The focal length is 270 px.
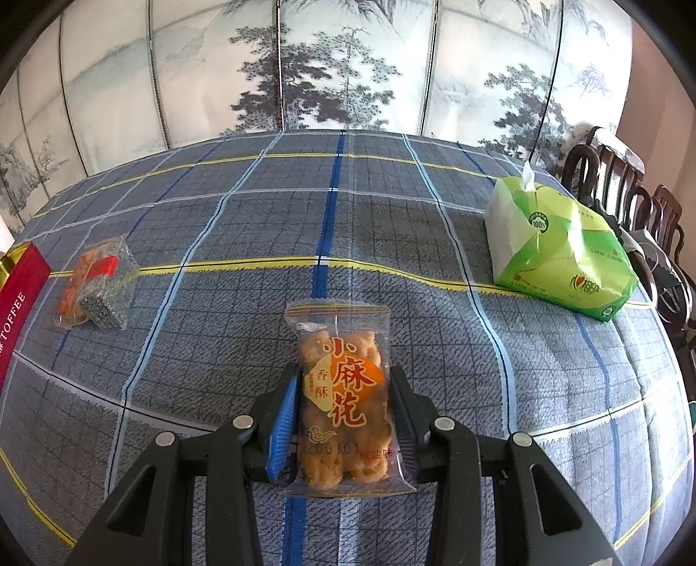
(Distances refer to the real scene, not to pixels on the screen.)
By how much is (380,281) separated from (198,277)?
0.411ft

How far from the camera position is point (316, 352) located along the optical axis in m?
0.116

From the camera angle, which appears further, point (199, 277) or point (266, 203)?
point (266, 203)

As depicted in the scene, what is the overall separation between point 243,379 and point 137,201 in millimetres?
301

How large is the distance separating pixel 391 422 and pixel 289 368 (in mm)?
48

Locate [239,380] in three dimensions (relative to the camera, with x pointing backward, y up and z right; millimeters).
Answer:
(-124, -40, -52)

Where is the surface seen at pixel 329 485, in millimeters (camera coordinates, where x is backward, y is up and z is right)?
(-83, -69, -5)

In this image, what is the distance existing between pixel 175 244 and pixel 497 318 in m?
0.252

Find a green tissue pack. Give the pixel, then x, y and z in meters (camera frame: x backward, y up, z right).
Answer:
[561, 252], at (-0.132, 0.033, 0.147)

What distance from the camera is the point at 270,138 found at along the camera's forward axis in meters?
0.366

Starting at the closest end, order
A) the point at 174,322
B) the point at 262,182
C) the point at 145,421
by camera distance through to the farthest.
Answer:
the point at 145,421
the point at 174,322
the point at 262,182

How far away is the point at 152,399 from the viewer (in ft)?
0.366

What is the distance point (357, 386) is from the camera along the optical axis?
0.103m

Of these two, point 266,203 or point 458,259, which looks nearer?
point 458,259

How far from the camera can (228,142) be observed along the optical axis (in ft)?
1.199

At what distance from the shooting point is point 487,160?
0.358m

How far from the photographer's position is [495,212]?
183mm

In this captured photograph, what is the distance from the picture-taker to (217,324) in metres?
0.145
